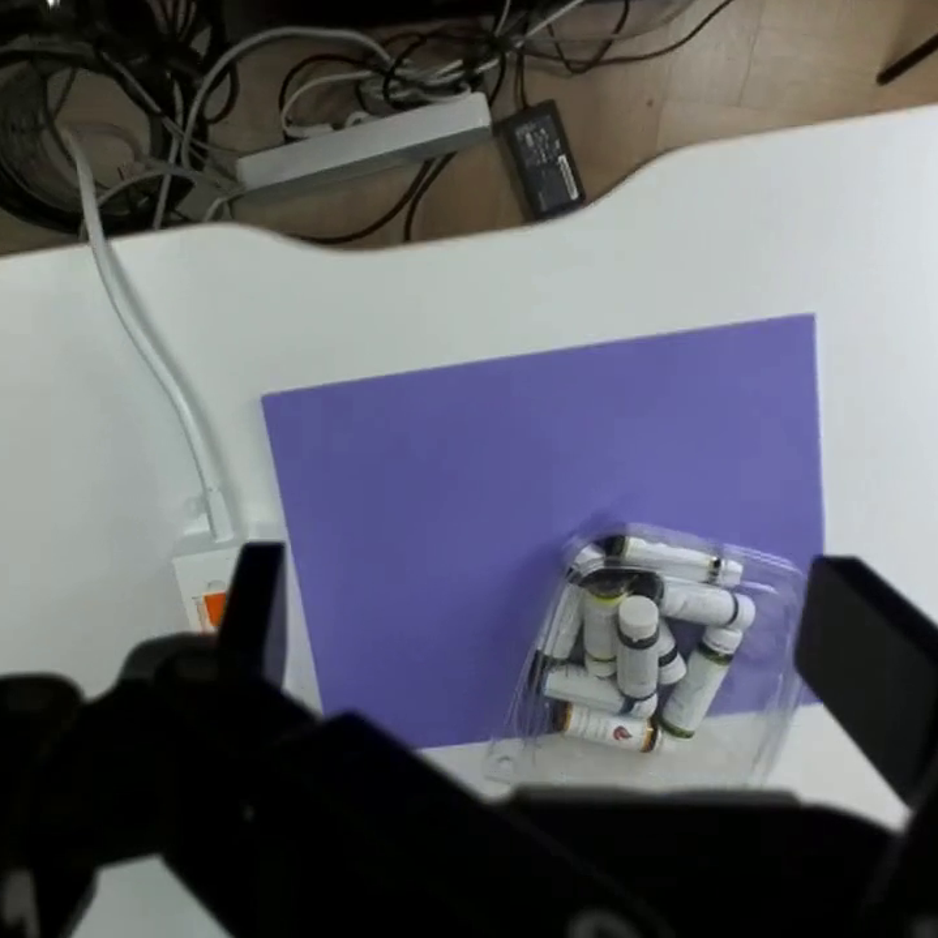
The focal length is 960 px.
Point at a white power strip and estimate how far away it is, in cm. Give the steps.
Position in the image: (431, 132)
Opposite edges: (240, 183), (489, 115)
Size in the image = sqrt((489 - 240)**2 + (183 - 115)**2) = 258 px
Physical size ~ 31.1 cm
Depth = focal length * physical size / size in the image = 960 * 31.1 / 258 = 115.7 cm
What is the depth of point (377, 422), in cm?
57.8
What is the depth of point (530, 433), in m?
0.577
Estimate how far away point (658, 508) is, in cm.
58.9
